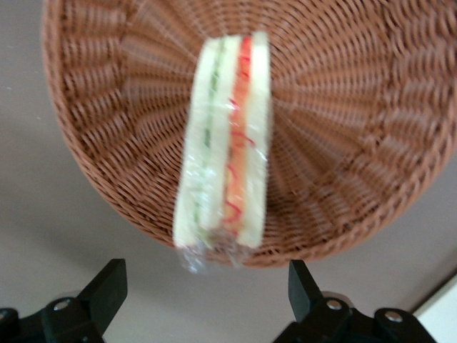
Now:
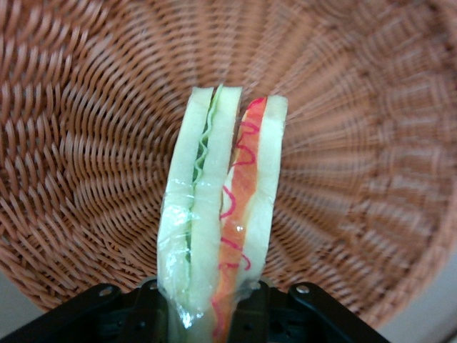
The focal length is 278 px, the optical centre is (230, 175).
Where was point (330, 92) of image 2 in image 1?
[337, 12]
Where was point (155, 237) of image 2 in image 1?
hidden
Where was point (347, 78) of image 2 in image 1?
out of view
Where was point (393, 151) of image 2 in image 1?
[402, 59]
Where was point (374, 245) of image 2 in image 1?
[390, 152]
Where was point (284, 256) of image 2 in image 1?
[309, 174]
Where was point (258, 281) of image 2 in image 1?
on the gripper
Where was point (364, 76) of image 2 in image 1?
out of view
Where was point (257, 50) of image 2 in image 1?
out of view
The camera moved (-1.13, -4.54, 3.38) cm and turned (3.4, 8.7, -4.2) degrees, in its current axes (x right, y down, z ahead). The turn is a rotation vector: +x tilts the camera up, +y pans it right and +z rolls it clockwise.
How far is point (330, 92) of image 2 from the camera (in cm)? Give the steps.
Same point in image 1: (337, 12)
Lens distortion: small
Without the rotation = (337, 12) rotated by (-3.4, -8.7, 4.2) degrees = (298, 46)
Shift in y = 46 - 92 = -46 px
Pixels from centre = 46 - 175 = -129 px
Depth = (focal length · move down - pixels from centre · move ahead) / shift = (278 · (-4.54) - (-129) · 3.38) / (-46) = (-1262.12 - (-436.02)) / (-46) = -826.1 / (-46) = 18.0 cm
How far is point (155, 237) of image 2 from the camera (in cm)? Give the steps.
Same point in image 1: hidden, so can't triangulate
Estimated depth ≈ 20.7 cm
